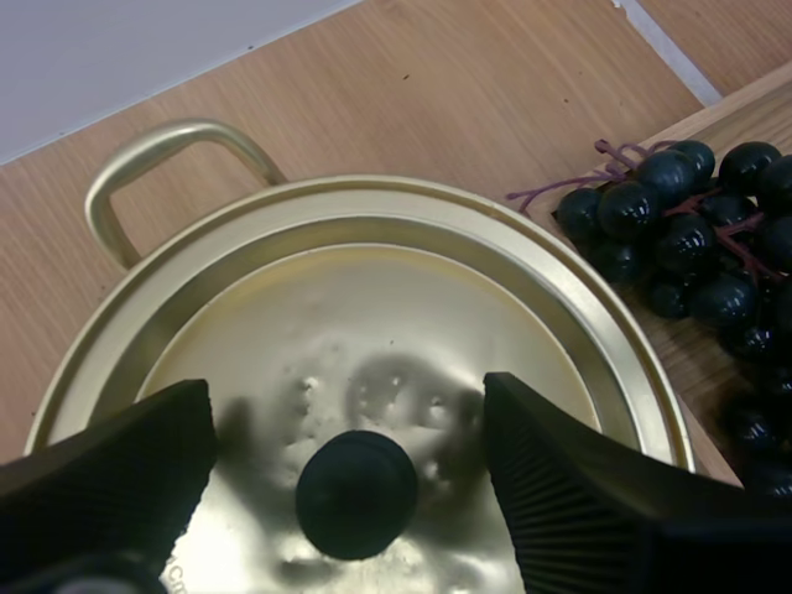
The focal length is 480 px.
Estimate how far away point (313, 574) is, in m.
0.116
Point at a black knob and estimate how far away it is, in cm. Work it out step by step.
Pixel: (357, 494)
Edges: (309, 541), (401, 449)
Size in the image = √((401 - 309)² + (541 - 449)²) = 130 px
True size ≈ 2.6 cm
Depth = focal length · true size / size in the image = 480 · 2.6 / 130 = 9.6 cm
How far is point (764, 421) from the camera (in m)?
0.176
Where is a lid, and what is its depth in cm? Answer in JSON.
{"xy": [373, 311], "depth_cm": 13.7}
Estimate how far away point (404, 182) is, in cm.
14.1
